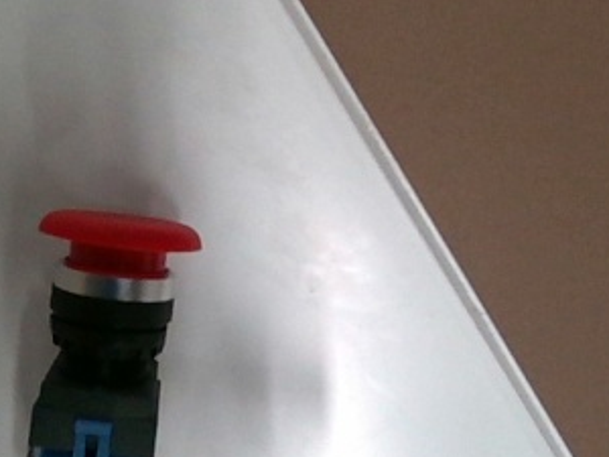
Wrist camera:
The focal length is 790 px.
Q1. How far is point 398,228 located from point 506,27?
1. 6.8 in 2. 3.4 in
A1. 1

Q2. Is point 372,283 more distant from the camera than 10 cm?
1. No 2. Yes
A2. 2

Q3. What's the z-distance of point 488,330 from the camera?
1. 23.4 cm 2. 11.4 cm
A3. 1

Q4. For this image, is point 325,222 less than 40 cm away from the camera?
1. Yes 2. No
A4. 1

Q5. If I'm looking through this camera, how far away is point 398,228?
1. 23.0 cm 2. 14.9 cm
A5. 1

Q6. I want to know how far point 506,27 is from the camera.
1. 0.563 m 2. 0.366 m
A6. 2

